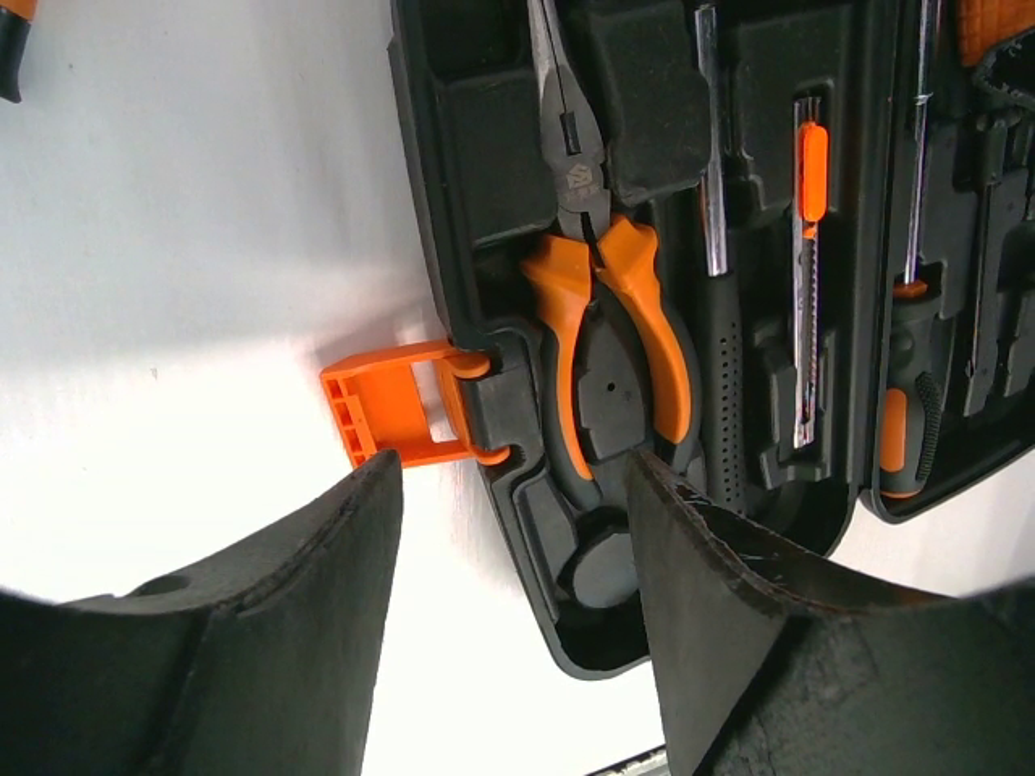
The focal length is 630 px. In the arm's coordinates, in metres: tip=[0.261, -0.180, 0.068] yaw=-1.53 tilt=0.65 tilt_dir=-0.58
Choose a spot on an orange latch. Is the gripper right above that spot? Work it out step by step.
Orange latch: pixel (372, 392)
Where the gripper would land: (469, 421)
Gap right in the picture ≈ -0.023 m
Gap up in the picture ≈ 0.005 m
Picture right, in the arm's axes = (cos(yaw), sin(yaw)) = (cos(-1.53), sin(-1.53)) = (0.041, -0.999)
Picture up, in the arm's axes = (-sin(yaw), cos(yaw)) = (0.999, 0.041)
Move = gap right × picture right + gap up × picture up = -0.023 × (0.041, -0.999) + 0.005 × (0.999, 0.041) = (0.004, 0.023) m
New position = tip + move = (0.261, -0.180) + (0.004, 0.023) = (0.265, -0.157) m
Distance to move = √(0.004² + 0.023²) = 0.023 m
Lined up (within 0.02 m)? 0.023 ≥ 0.02, so no
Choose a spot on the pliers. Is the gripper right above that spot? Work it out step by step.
Pliers: pixel (602, 246)
Where the gripper would land: (469, 421)
Gap right in the picture ≈ 0.043 m
Gap up in the picture ≈ 0.045 m
Picture right, in the arm's axes = (cos(yaw), sin(yaw)) = (cos(-1.53), sin(-1.53)) = (0.041, -0.999)
Picture up, in the arm's axes = (-sin(yaw), cos(yaw)) = (0.999, 0.041)
Move = gap right × picture right + gap up × picture up = 0.043 × (0.041, -0.999) + 0.045 × (0.999, 0.041) = (0.047, -0.041) m
New position = tip + move = (0.261, -0.180) + (0.047, -0.041) = (0.308, -0.221) m
Distance to move = √(0.047² + (-0.041)²) = 0.062 m
Lined up (within 0.02 m)? 0.062 ≥ 0.02, so no
